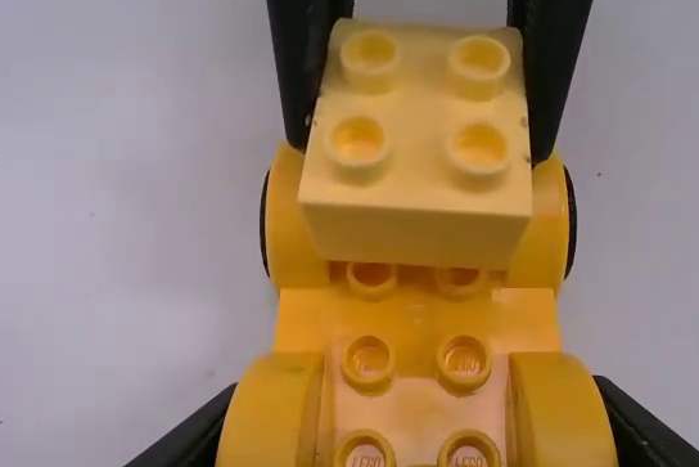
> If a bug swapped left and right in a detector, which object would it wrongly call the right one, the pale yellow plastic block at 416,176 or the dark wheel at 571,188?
the pale yellow plastic block
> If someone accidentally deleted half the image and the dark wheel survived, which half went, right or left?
left
